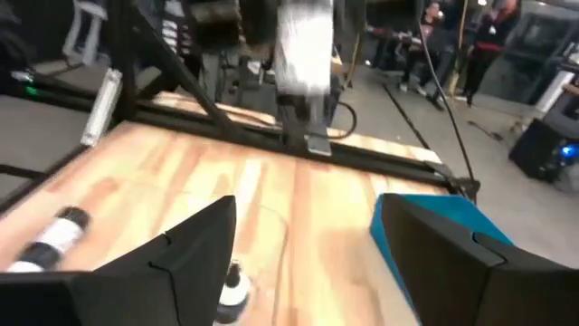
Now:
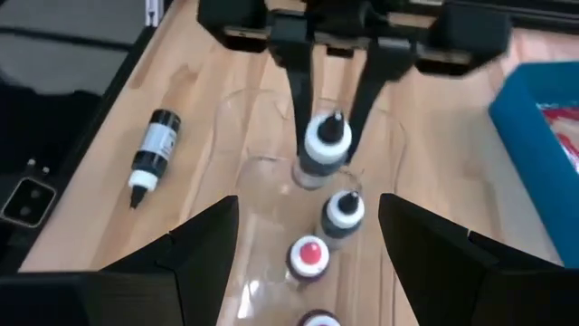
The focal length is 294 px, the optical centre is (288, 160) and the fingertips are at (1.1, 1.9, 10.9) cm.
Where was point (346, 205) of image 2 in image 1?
[232, 276]
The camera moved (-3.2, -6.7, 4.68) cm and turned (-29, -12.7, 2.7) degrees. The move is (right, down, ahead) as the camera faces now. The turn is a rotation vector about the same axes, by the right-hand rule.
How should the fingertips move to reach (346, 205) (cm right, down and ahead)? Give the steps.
Match in image 1: (232, 276)
Lens distortion: small
With the camera's turn undone = (232, 276) rotated by (29, 12.7, -2.7) degrees = (302, 121)
Disparity in y = 121 - 205 = -84 px
Pixels from centre = 121 - 160 = -39 px
Depth = (focal length * move down - pixels from centre * move ahead) / disparity = (294 * (-6.7) - (-39) * 4.68) / (-84) = (-1969.8 - (-182.52)) / (-84) = -1787.28 / (-84) = 21.3 cm
Right of the camera = (x - centre x) * depth / focal length = (346 - 288) * 21.3 / 294 = 4.2 cm
Down from the camera = (y - centre y) * depth / focal length = (205 - 160) * 21.3 / 294 = 3.3 cm
Offset = (right, down, depth) - fingertips = (4.2, 3.3, 21.3) - (1.1, 1.9, 10.9) = (3.1, 1.4, 10.4) cm
Between the fingers? no
